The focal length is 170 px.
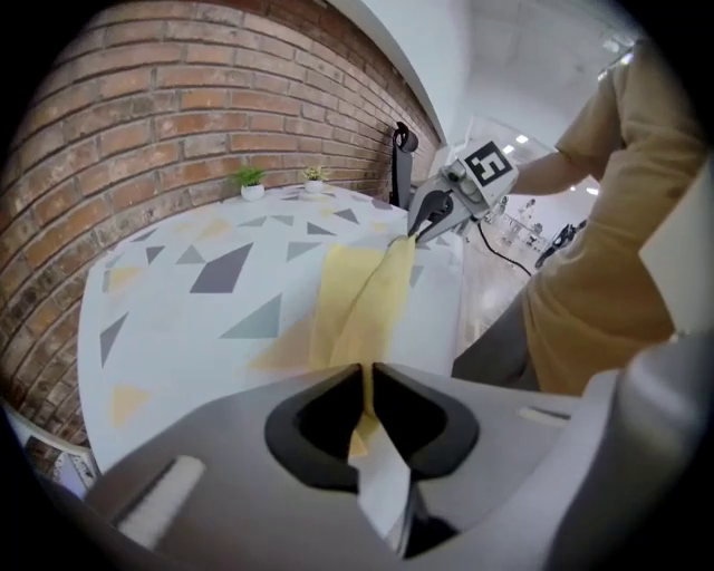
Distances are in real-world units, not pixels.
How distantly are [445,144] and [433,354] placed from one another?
2.920 metres

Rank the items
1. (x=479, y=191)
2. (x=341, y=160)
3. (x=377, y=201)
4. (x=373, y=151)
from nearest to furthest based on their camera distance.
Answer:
(x=479, y=191)
(x=377, y=201)
(x=341, y=160)
(x=373, y=151)

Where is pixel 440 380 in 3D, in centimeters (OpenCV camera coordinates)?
(4.2, 5.1, 7.5)

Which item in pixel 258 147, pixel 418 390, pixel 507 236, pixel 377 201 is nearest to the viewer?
pixel 418 390

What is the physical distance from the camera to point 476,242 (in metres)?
2.867

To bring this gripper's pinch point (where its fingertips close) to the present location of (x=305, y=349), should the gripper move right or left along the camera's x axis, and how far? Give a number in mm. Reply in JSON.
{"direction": "left", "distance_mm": 59}

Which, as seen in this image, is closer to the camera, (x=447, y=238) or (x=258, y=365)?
(x=258, y=365)

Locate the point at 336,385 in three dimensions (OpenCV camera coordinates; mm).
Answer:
(-13, 56, 82)

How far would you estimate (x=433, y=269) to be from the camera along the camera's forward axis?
11.80 inches

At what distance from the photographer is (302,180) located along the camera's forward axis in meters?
0.565

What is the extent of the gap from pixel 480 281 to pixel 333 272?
2158 millimetres

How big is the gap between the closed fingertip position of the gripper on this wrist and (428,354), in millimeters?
94

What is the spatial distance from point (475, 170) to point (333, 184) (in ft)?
2.246

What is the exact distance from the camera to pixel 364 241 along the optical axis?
0.321 meters

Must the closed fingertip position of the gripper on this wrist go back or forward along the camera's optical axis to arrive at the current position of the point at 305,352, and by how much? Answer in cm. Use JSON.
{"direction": "forward", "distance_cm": 3.5}

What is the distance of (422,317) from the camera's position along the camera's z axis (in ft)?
0.679

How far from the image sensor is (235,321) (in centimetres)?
14.8

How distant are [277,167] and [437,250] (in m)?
0.546

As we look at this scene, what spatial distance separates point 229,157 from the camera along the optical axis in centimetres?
30.8

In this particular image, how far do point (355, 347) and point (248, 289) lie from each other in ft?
0.481

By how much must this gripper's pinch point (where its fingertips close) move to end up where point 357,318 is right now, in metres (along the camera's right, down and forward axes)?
(-0.010, -0.021, 0.042)

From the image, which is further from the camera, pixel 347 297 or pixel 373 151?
pixel 373 151

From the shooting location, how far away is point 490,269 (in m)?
2.126

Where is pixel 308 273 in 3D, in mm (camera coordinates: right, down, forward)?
(-70, -13, 223)

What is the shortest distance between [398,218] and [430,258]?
20.6 centimetres

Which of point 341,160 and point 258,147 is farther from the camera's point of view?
point 341,160

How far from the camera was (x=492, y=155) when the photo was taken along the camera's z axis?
15.8cm
